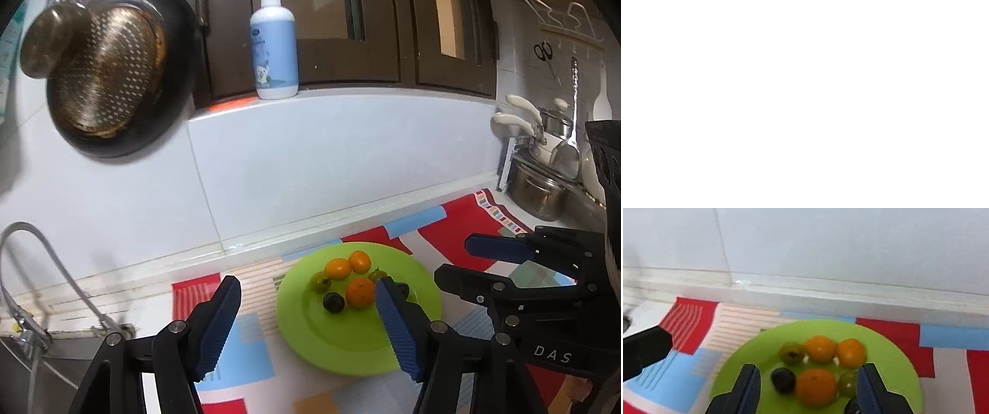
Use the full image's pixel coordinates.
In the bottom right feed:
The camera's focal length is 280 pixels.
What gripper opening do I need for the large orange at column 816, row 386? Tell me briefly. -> Just about 41 mm.
